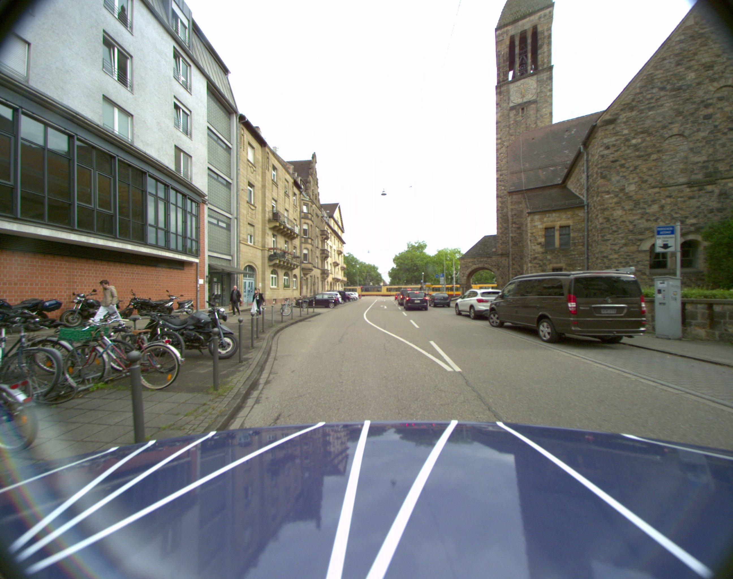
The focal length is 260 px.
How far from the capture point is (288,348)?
7914 mm

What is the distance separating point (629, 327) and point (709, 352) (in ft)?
6.57

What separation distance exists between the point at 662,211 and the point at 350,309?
2140 cm

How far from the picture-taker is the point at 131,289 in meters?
11.9

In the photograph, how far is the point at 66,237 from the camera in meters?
8.71

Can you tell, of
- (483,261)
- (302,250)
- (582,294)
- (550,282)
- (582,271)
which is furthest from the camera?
(483,261)

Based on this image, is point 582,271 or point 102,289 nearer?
point 102,289

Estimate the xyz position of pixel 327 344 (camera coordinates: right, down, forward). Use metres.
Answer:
(-1.33, 1.70, 8.41)

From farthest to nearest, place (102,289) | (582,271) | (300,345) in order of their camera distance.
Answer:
(582,271)
(102,289)
(300,345)

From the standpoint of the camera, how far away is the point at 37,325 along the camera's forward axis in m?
8.03

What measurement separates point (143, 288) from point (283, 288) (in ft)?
52.6

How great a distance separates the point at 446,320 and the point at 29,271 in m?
16.9

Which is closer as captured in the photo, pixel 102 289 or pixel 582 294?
pixel 582 294

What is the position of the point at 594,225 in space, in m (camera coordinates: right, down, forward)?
(13.40, -3.97, 15.26)

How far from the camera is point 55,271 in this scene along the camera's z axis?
30.1 ft

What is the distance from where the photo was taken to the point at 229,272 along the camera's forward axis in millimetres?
17082

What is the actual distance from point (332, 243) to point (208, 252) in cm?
4066

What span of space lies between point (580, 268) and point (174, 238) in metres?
24.0

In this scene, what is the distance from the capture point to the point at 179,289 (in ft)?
48.2

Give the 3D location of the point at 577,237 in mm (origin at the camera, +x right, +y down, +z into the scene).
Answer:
(13498, -3573, 16605)

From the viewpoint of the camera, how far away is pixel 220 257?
18708 millimetres

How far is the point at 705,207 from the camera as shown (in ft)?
40.8

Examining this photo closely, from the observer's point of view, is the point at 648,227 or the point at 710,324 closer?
the point at 710,324
